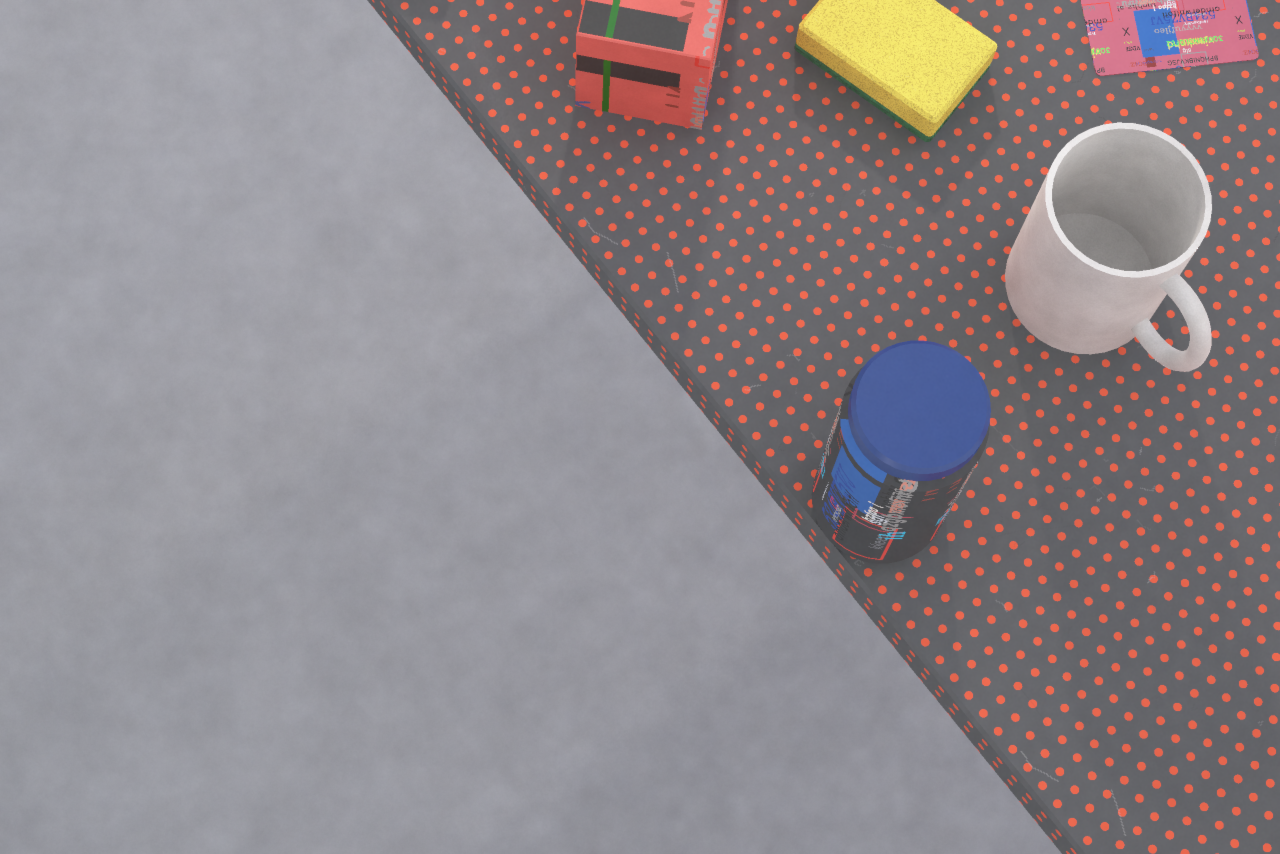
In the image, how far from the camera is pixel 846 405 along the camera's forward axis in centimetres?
104.4

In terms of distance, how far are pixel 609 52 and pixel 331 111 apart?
3.688ft

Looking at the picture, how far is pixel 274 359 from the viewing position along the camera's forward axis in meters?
2.173

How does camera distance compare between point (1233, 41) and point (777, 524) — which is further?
point (777, 524)

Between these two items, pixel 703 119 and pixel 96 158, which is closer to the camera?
pixel 703 119

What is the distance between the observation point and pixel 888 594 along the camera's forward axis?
1.156 metres

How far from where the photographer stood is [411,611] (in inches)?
82.97

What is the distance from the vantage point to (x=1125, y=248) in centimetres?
120.9

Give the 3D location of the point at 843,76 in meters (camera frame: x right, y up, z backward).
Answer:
(0.103, 0.178, -1.228)

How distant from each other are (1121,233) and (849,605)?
0.946m

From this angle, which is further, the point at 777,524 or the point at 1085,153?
the point at 777,524

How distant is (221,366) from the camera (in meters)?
2.169

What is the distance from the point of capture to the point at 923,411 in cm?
102.6

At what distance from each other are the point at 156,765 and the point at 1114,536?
1.123m

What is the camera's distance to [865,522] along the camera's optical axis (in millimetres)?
1097

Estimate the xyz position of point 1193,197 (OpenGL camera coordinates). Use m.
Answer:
(0.257, 0.107, -1.125)

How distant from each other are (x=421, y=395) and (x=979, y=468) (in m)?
1.055
